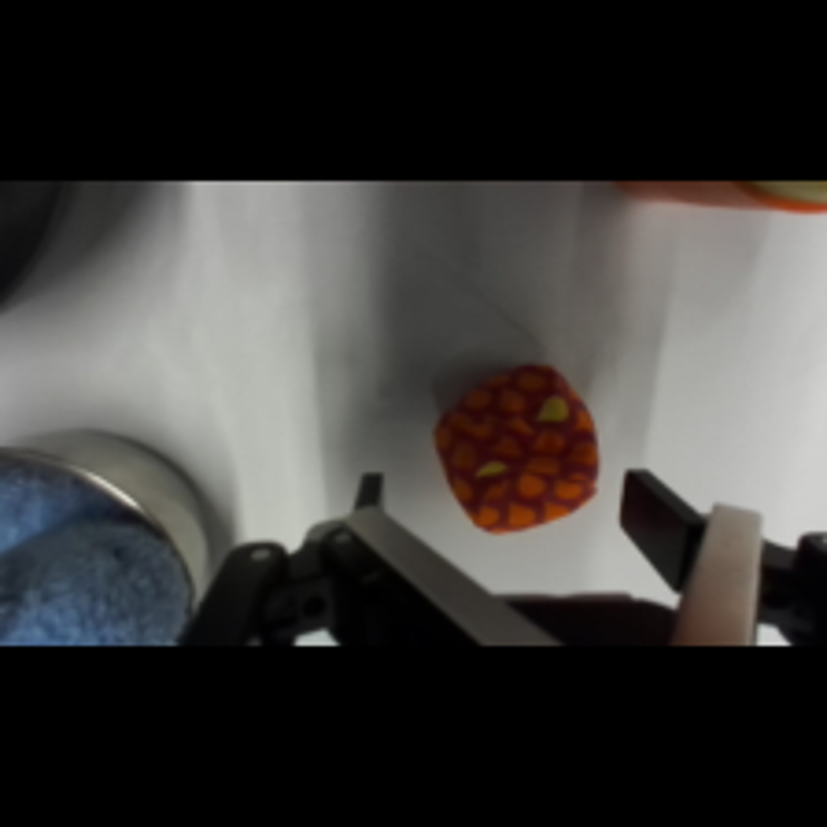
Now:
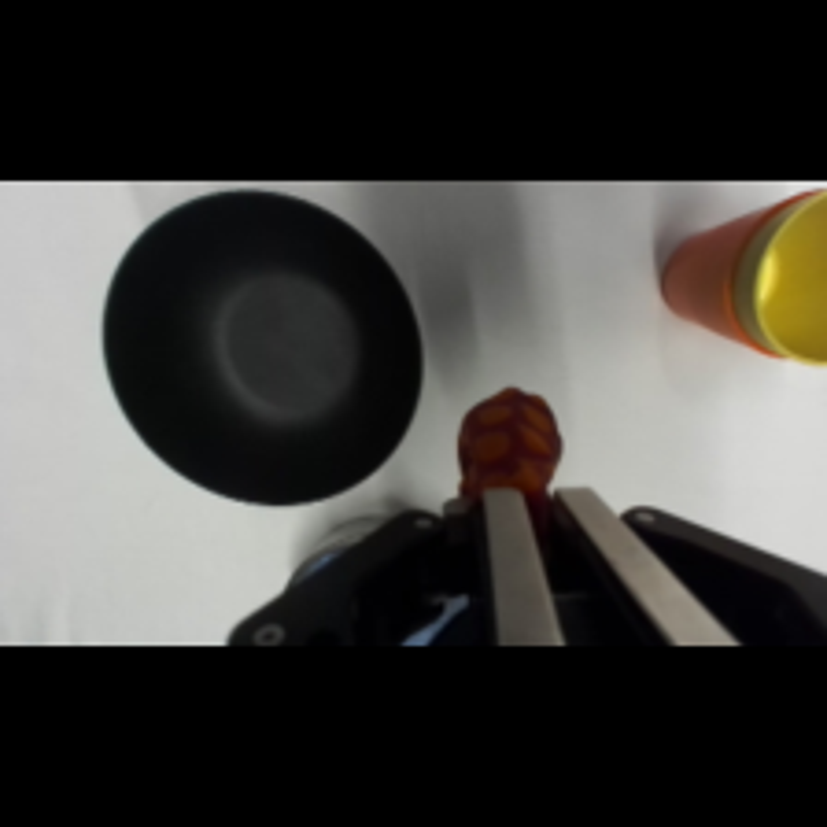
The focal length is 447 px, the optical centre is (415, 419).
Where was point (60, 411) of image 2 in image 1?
out of view
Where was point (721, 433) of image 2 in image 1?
[661, 394]
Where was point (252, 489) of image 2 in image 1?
out of view
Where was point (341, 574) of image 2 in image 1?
on the gripper
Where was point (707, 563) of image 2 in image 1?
on the gripper
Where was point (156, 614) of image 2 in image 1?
out of view
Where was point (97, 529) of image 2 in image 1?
out of view
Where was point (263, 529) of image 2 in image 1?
out of view
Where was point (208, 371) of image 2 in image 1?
out of view
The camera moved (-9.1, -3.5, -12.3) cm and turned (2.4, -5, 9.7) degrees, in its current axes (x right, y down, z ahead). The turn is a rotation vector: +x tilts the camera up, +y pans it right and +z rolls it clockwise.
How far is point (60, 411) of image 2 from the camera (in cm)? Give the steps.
Match in image 1: out of view, so can't triangulate
Depth ≈ 32.0 cm
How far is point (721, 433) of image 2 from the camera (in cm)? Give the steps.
Match in image 1: (661, 394)
Lens distortion: small
With the camera's turn undone = (661, 394) rotated by (-2.4, 5, -9.7) degrees = (707, 365)
Parallax in y = 365 - 433 = -68 px
Pixels from centre = 365 - 419 = -54 px
Depth = (focal length · move down - pixels from centre · move ahead) / parallax = (447 · (-3.5) - (-54) · (-12.3)) / (-68) = (-1564.5 - 664.2) / (-68) = -2228.7 / (-68) = 32.8 cm
